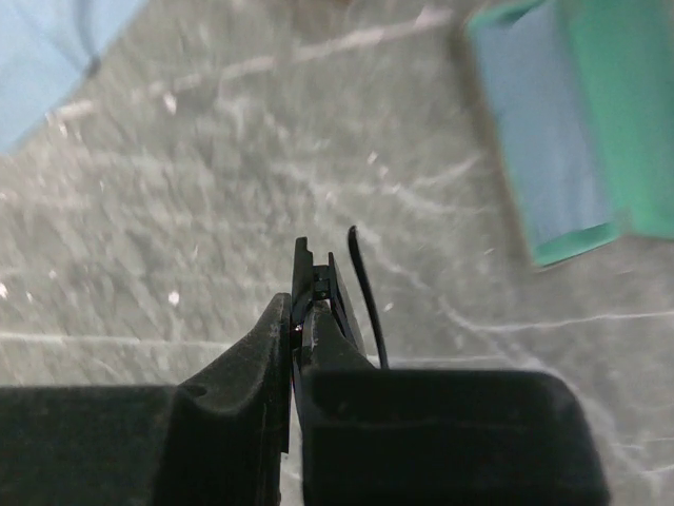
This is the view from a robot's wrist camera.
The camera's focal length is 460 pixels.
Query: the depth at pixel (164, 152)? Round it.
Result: 26 cm.
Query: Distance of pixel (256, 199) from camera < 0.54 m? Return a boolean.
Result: True
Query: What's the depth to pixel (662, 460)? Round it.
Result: 34 cm.
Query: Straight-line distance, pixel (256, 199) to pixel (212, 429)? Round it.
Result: 24 cm.
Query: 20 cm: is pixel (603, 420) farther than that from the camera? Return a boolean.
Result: True
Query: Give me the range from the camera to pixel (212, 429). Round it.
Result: 4 cm.
